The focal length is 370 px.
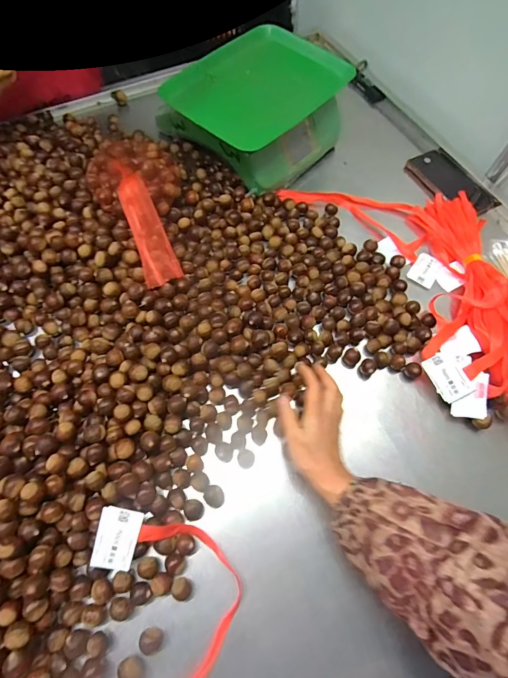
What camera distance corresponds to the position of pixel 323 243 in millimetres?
604

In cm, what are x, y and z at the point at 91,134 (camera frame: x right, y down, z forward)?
(-29.5, -36.9, 67.5)

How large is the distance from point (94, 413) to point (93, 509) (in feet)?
0.358

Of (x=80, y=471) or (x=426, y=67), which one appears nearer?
(x=80, y=471)

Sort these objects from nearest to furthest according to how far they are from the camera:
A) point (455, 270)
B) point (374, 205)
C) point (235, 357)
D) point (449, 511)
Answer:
point (449, 511) < point (235, 357) < point (455, 270) < point (374, 205)

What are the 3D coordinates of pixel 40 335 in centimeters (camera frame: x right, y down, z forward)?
(-30.3, -0.5, 52.9)

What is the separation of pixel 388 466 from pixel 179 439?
273 mm

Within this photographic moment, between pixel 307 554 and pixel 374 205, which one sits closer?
pixel 307 554

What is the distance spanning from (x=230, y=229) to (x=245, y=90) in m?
0.248

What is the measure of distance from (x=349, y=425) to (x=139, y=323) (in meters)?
0.325

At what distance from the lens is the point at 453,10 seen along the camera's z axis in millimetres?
622

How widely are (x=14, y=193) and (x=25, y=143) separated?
0.130m

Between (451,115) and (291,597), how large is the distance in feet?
2.727

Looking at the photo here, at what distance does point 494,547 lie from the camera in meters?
0.330

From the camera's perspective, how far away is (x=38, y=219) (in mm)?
554

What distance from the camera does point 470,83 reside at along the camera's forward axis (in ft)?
2.129

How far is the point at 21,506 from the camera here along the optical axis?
39.5 centimetres

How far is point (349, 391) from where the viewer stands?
0.535 m

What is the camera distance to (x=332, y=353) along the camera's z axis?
0.531 metres

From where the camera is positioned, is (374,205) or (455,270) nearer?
(455,270)

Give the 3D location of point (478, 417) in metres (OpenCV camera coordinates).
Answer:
(0.293, 0.102, 0.488)

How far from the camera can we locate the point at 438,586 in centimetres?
31.8

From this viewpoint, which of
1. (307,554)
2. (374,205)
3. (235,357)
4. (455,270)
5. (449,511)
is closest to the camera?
(449,511)
